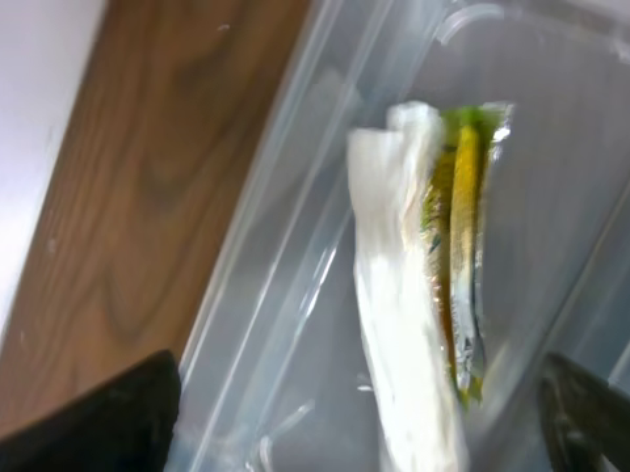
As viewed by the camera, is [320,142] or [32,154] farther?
[32,154]

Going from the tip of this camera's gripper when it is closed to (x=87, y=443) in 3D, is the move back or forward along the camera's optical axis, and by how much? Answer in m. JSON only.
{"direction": "back", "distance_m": 0.020}

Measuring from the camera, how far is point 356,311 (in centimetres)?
22.7

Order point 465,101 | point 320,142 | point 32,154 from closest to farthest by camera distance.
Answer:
point 465,101
point 320,142
point 32,154

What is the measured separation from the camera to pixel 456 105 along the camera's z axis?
0.201 meters

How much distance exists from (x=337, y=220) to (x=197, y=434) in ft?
0.523

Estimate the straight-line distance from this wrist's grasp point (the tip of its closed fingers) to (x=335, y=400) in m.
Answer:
0.148

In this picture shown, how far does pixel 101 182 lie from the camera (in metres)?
0.285

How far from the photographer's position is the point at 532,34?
188mm

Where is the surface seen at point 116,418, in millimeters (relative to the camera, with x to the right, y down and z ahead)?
(-36, 34, 82)

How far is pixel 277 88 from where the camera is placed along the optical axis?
9.38 inches

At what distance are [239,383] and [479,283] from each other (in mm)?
152

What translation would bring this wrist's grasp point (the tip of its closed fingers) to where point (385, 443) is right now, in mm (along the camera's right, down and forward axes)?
(26, 66, 109)

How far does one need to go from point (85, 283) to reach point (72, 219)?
43 millimetres

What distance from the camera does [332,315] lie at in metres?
0.232

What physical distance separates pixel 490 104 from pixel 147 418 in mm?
187

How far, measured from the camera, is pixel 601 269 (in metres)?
0.184

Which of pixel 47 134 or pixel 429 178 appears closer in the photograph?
pixel 429 178

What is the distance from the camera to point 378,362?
0.201 meters

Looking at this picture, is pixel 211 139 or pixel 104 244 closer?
pixel 211 139

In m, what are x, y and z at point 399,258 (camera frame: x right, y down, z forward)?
(0.037, 0.010, 0.180)

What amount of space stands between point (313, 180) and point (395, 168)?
0.219ft

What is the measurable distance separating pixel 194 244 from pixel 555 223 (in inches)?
7.86

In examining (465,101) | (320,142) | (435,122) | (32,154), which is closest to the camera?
(435,122)

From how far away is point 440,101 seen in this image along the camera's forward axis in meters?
0.204

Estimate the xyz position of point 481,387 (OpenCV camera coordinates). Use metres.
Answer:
(0.077, 0.070, 0.191)

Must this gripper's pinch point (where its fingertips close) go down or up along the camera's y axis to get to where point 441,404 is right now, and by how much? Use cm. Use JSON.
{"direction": "down", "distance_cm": 4.2}
